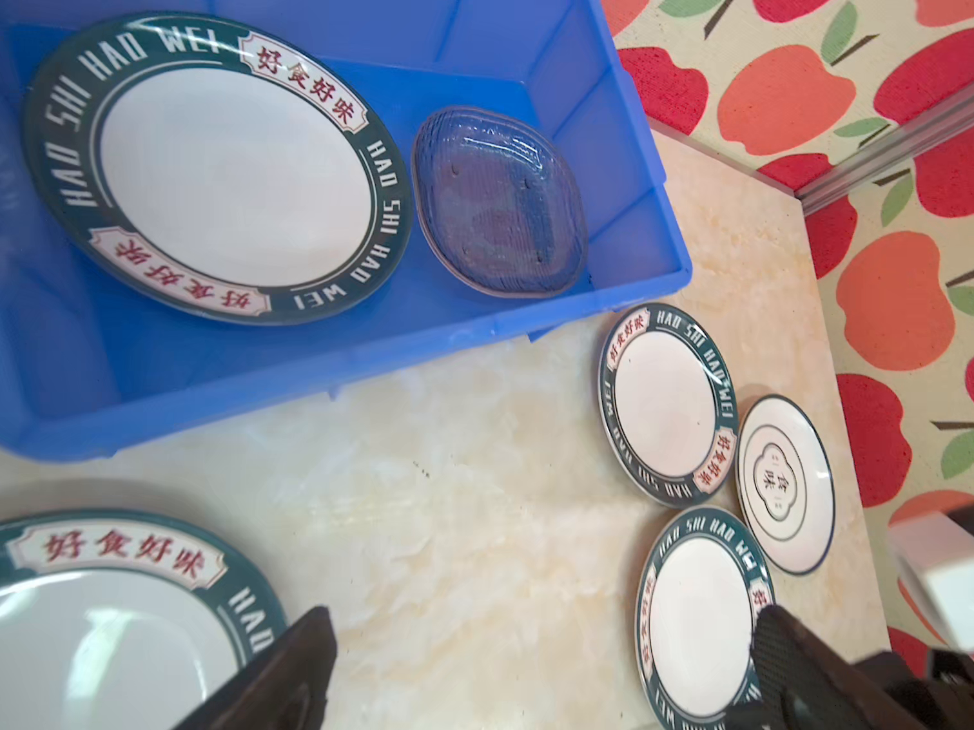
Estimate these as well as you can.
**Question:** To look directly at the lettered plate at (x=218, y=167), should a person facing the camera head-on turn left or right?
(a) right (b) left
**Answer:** a

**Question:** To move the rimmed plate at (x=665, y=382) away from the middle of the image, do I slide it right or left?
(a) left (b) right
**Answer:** b

